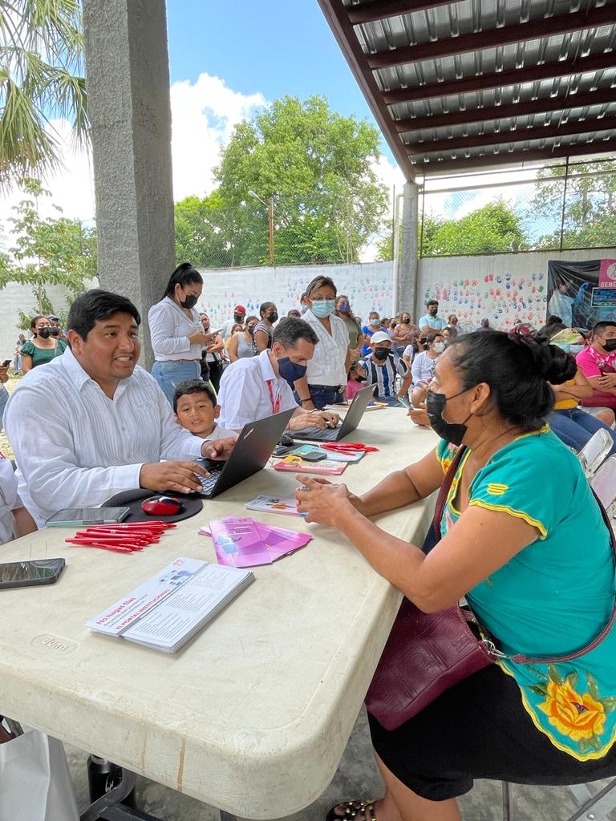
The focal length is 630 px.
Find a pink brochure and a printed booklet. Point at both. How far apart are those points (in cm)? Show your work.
Pink brochure: at (251, 541), depth ≈ 116.2 cm
Printed booklet: at (172, 604), depth ≈ 94.1 cm
Gap across the image ≈ 10.9 cm
Depth gap = 116.2 - 94.1 = 22.1 cm
Straight-line distance = sqrt(gap across the image^2 + depth gap^2) = sqrt(10.9^2 + 22.1^2) = 24.6 cm
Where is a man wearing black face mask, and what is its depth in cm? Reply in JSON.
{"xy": [272, 381], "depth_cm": 247.4}
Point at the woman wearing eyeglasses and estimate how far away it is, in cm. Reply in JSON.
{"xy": [327, 349], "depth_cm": 331.1}
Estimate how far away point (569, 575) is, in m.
1.071
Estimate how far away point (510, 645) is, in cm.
113.2
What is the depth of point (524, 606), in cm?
109.1
